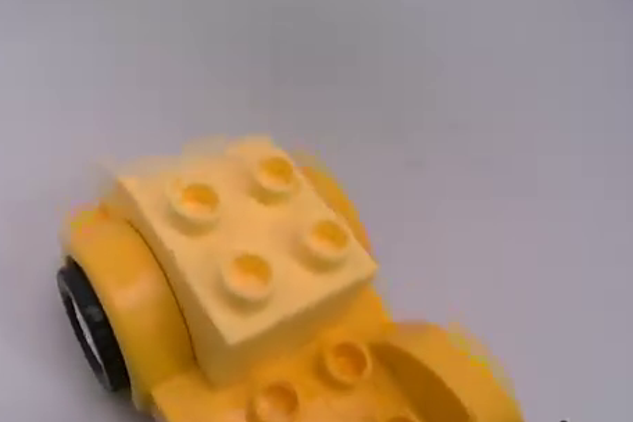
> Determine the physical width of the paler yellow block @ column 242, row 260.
I'd estimate 3.2 centimetres.
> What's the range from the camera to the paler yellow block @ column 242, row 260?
Looks like 9.1 centimetres.
